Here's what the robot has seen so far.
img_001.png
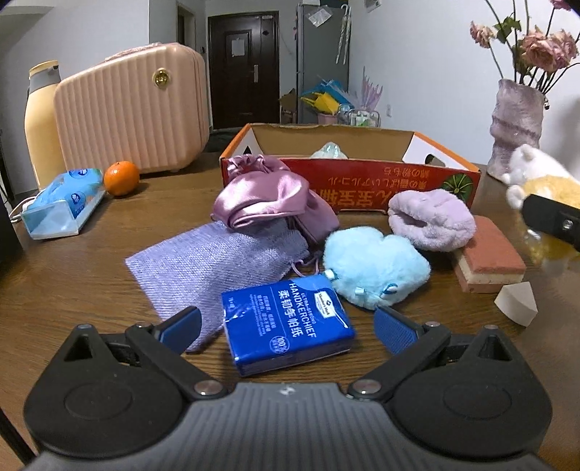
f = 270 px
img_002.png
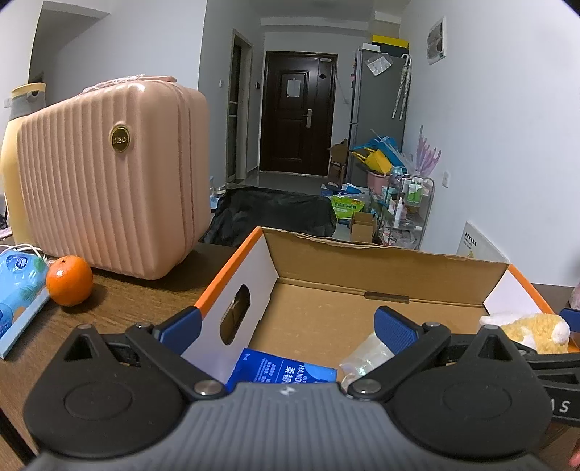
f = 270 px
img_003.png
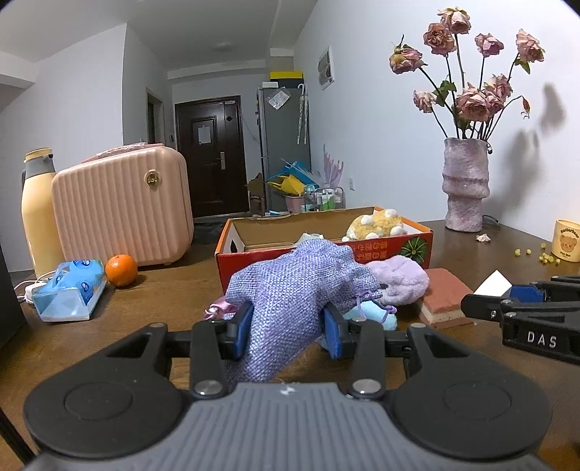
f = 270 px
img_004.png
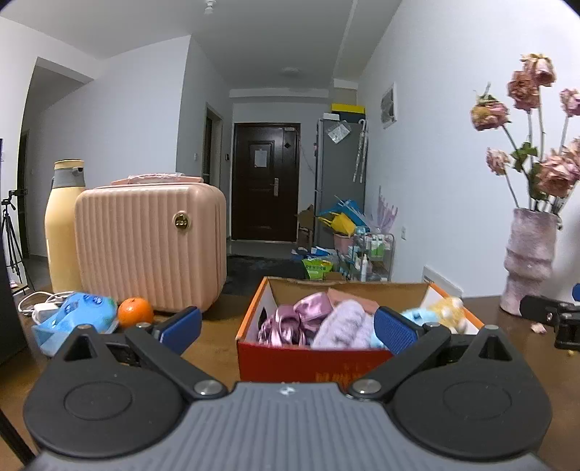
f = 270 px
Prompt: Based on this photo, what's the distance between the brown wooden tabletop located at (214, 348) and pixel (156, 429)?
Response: It comes to 14.4 in.

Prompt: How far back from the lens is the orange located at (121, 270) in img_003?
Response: 16.2 in or so.

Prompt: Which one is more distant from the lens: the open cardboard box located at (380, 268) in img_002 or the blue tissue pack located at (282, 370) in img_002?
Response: the open cardboard box

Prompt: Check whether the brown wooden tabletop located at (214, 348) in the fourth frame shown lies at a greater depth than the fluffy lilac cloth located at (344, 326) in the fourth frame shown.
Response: Yes.

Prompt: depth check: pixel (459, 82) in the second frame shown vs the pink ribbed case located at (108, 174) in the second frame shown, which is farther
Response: Pixel (459, 82) in the second frame shown is further away.

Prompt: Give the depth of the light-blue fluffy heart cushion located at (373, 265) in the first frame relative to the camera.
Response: About 7.4 in.

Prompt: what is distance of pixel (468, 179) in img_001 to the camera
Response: It's roughly 11.2 in from the lens.

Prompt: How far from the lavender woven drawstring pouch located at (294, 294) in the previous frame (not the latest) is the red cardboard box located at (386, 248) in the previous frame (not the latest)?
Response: 11.0 in or so.

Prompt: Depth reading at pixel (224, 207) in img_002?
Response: I'd say 43.7 in.

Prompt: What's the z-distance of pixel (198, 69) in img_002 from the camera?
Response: I'd say 79.8 in.

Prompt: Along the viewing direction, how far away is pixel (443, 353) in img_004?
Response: Roughly 3.2 in from the viewpoint.

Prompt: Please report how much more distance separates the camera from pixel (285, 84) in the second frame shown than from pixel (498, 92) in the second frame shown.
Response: Estimated 124.1 in.

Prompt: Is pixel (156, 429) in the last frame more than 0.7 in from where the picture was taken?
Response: Yes.

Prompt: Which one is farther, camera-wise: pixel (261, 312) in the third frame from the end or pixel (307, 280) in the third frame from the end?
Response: It's pixel (307, 280) in the third frame from the end.

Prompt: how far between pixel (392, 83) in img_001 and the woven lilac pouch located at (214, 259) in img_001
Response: Estimated: 73.3 in.

